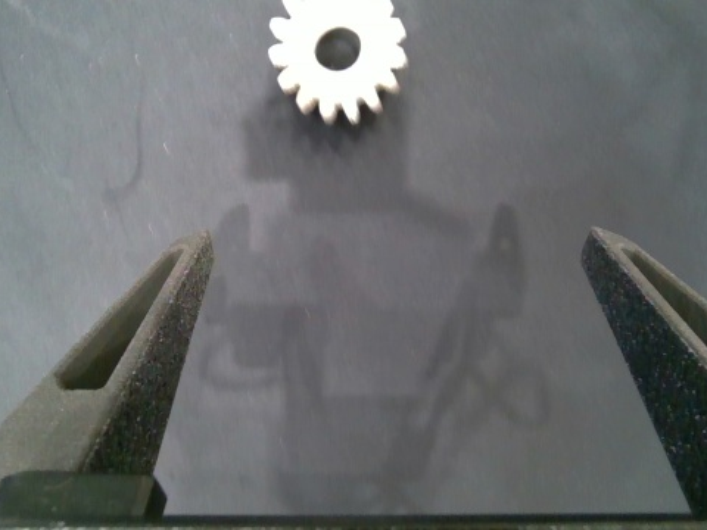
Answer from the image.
[INFO] point column 641, row 364 vs point column 367, row 280 farther: point column 367, row 280
[INFO] viewer distance to point column 603, row 302 (centimetres): 11.6
[INFO] depth reading for point column 31, row 208 (centimetres): 18.2
